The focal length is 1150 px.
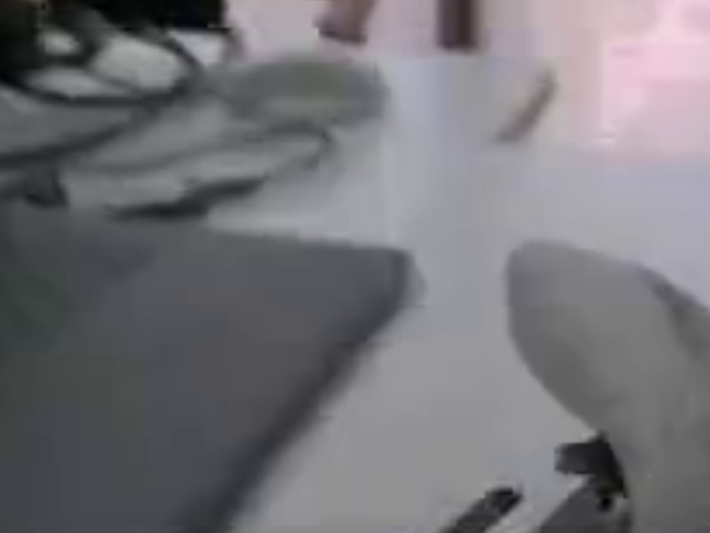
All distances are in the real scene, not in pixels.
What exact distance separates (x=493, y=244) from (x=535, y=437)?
0.530ft

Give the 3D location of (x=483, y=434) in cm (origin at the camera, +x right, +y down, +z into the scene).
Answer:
(4.2, 5.3, 36.6)

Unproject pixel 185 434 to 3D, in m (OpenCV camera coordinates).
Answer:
(-0.047, 0.049, 0.358)

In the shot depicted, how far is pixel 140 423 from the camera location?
0.365 metres

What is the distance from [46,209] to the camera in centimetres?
53.6

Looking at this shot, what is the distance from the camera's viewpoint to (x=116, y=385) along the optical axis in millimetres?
389

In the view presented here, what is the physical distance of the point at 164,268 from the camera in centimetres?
46.9

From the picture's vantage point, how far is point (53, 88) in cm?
74.8

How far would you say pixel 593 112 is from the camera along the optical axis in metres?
1.836

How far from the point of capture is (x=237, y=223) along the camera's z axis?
0.546 meters

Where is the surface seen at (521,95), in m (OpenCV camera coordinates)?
(0.110, -0.112, 0.741)

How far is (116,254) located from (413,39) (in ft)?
4.879

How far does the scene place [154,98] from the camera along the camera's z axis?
725 mm

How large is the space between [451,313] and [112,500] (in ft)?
0.523

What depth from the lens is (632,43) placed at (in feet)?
5.799

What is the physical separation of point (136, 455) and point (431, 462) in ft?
0.275

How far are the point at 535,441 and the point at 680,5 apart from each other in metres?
1.502
